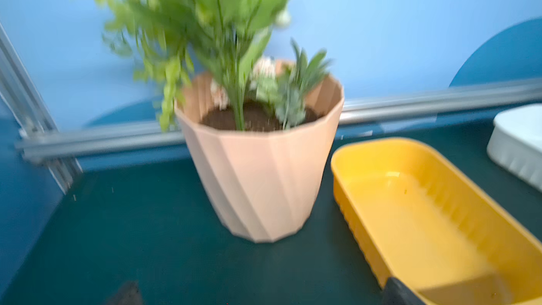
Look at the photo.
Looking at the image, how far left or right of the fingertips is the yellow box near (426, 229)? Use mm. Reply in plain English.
Lining my fingers up with the yellow box near (426, 229) takes a sideways move of 218 millimetres to the right.

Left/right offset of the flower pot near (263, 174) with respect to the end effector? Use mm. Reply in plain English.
In the left-right direction, the flower pot near (263, 174) is displaced from the claw by 3 millimetres to the right.

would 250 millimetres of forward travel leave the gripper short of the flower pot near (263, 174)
no

